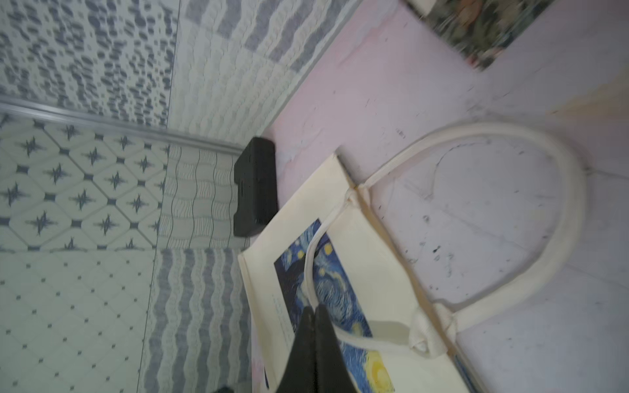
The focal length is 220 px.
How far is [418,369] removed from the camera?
0.750 ft

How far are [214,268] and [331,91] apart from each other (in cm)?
57.9

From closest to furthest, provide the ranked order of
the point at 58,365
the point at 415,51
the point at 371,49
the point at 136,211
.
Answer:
1. the point at 415,51
2. the point at 371,49
3. the point at 58,365
4. the point at 136,211

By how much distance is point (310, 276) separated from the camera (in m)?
0.368

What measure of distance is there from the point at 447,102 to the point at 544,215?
0.136m

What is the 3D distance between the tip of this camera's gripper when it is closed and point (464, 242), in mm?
194

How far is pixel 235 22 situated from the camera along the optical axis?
427 mm

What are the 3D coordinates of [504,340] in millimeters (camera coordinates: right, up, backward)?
(163, -117, -186)

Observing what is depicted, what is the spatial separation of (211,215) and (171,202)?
0.119m

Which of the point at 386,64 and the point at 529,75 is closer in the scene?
the point at 529,75

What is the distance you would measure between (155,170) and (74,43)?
0.316 m

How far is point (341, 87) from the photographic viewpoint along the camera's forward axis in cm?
40.4

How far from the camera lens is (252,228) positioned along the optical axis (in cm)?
55.6

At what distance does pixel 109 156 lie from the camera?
0.615 m

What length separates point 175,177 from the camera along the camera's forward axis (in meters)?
0.693

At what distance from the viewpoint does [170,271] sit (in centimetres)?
61.2

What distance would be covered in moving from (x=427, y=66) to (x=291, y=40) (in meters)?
0.318

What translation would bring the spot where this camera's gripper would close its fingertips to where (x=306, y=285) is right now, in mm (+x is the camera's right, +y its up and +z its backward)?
(-9, -91, -265)

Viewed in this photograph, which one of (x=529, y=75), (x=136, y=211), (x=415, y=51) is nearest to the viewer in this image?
(x=529, y=75)

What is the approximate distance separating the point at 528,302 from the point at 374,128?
243mm

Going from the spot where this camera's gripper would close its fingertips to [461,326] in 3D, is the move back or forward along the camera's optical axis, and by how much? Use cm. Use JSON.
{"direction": "forward", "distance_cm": 11.5}

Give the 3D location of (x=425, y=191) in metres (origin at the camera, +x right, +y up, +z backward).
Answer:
(0.132, 0.001, -0.254)

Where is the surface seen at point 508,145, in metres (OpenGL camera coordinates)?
(0.177, 0.039, -0.196)

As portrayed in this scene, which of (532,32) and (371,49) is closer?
(532,32)

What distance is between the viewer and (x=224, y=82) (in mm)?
554

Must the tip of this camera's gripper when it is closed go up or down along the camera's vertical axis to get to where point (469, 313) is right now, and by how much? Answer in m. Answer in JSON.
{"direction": "down", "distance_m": 0.054}

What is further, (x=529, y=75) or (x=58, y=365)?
(x=58, y=365)
